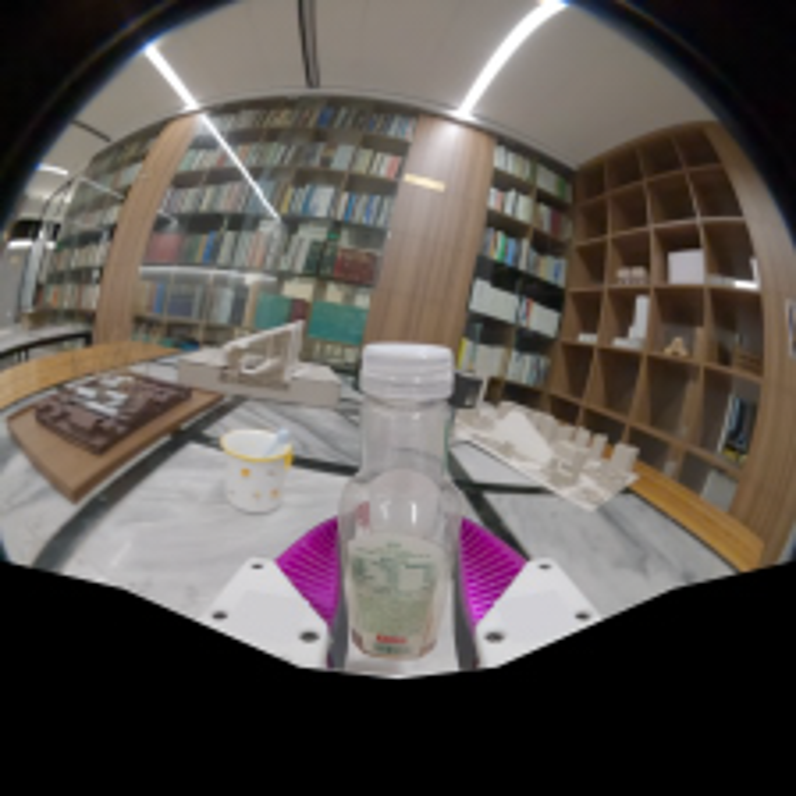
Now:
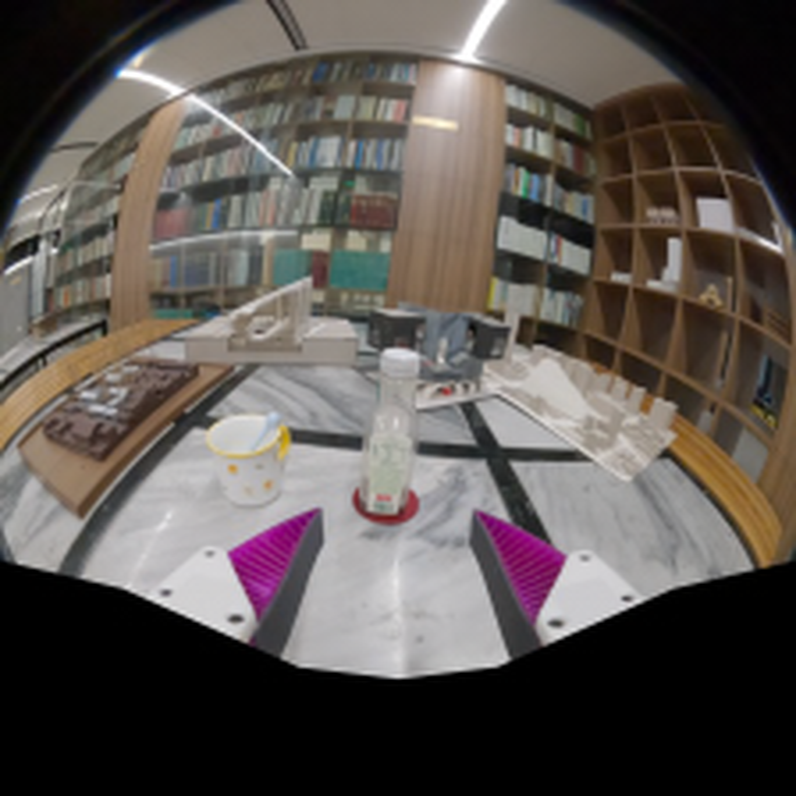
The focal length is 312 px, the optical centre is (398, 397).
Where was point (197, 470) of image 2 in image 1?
[198, 478]
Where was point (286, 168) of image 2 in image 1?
[276, 215]
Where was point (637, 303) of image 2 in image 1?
[602, 362]
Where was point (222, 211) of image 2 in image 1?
[214, 245]
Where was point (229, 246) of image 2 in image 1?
[215, 283]
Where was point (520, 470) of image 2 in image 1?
[493, 500]
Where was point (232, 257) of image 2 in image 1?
[217, 294]
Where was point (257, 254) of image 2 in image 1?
[241, 295]
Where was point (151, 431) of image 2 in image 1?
[148, 438]
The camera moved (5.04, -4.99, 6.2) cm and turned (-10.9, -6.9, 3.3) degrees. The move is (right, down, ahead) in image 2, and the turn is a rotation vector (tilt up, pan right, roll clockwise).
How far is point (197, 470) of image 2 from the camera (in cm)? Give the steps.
Same point in image 1: (198, 478)
Lens distortion: too large to triangulate
Depth by eye ≈ 39.2 cm
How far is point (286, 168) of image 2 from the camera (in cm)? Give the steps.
Same point in image 1: (276, 215)
Lens distortion: too large to triangulate
Depth by eye ≈ 178.2 cm
